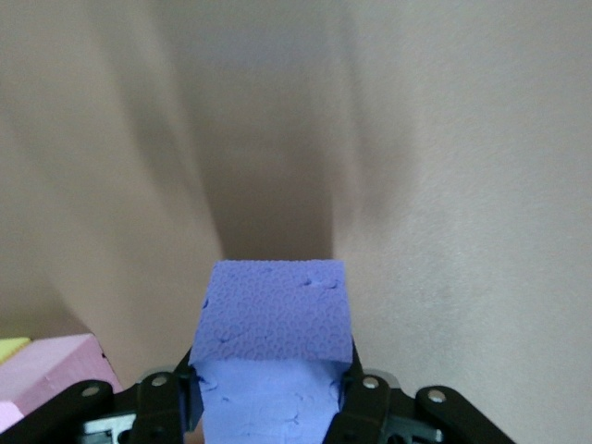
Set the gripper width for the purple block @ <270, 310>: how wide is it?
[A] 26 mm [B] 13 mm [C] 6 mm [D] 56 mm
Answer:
D
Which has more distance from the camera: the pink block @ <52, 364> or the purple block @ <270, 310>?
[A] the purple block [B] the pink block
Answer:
B
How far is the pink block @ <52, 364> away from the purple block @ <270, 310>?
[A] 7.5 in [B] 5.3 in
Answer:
A
